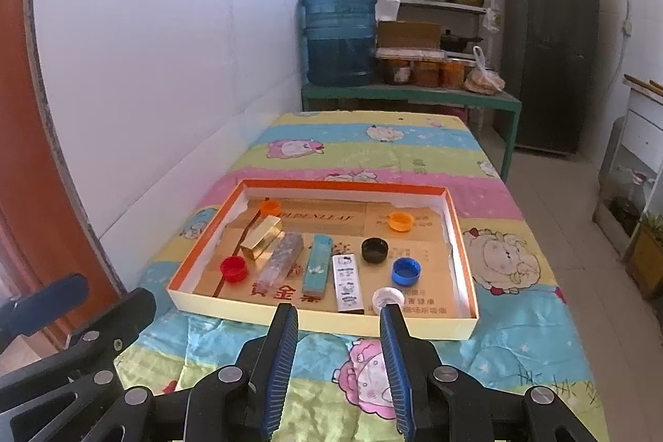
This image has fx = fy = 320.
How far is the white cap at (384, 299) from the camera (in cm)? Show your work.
Physical size: about 3.2 cm
Edges: (371, 303), (402, 294)
Size in pixels = sqrt((402 - 371)^2 + (303 - 294)^2) = 32 px
Distance from the camera = focal length * physical size / size in pixels = 320 * 3.2 / 32 = 32.0 cm
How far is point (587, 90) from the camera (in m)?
1.575
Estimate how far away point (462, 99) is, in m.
1.024
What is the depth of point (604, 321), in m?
0.818
